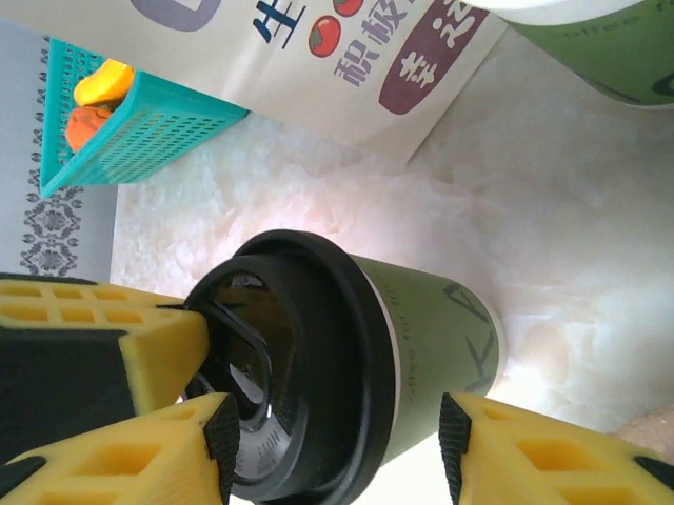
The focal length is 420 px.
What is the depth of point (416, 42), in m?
0.178
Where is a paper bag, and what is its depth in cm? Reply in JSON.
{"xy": [363, 73], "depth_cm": 17.9}
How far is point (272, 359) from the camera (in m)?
0.120
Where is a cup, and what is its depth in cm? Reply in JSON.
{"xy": [338, 347], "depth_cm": 10.9}
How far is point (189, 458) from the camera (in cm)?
6.7
